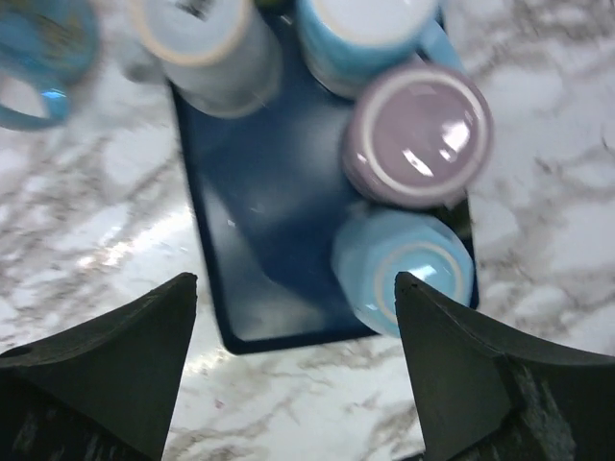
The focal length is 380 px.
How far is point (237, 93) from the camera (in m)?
0.27
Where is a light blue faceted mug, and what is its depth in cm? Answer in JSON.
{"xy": [353, 38], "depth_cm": 20.8}
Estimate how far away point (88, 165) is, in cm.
31.0
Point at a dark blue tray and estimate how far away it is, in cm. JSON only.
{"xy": [272, 192], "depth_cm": 30.7}
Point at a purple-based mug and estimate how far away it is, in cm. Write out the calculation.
Pixel: (419, 134)
Edges: (403, 207), (435, 65)
Apparent size = sqrt((435 - 403)^2 + (207 - 65)^2) = 146 px
Physical size: about 8.2 cm
Depth = focal length * physical size / apparent size = 380 * 8.2 / 146 = 21.3 cm
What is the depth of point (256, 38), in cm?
22.5
